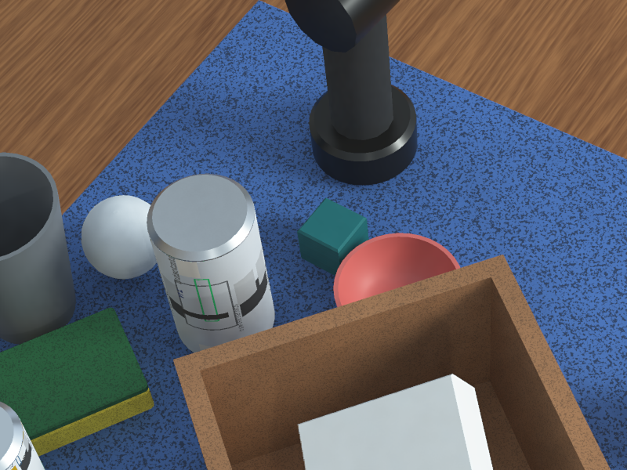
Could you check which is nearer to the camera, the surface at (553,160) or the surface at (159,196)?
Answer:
the surface at (159,196)
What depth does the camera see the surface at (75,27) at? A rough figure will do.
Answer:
~2.12 meters
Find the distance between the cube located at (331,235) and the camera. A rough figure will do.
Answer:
~1.00 meters
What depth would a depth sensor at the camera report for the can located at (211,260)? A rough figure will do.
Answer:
~0.90 meters
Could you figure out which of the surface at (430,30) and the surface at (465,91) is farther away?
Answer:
the surface at (430,30)
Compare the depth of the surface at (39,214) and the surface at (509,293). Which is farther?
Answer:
the surface at (39,214)
